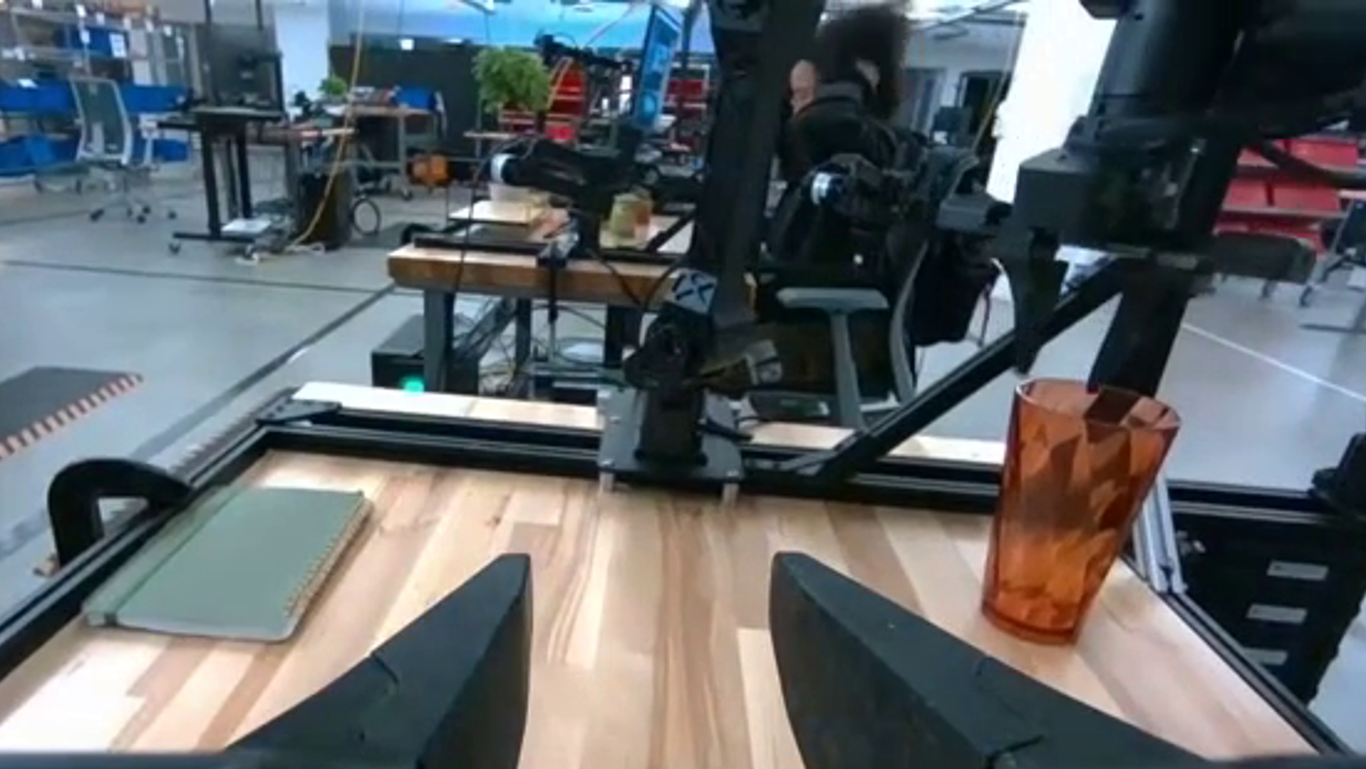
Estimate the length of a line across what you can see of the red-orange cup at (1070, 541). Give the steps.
Actual size ≈ 16.9 cm
Edges: (1050, 642), (1101, 387)
Size in the image = √((1101 - 1050)² + (642 - 387)²) = 260 px
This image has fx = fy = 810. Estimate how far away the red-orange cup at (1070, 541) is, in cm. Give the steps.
Depth = focal length × actual size / size in the image = 810 × 16.9 / 260 = 52.6 cm
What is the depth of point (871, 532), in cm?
64.8
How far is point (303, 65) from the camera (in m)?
5.235
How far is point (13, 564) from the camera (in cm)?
202.5
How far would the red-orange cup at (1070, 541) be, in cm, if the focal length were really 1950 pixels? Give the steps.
Depth = focal length × actual size / size in the image = 1950 × 16.9 / 260 = 126.8 cm
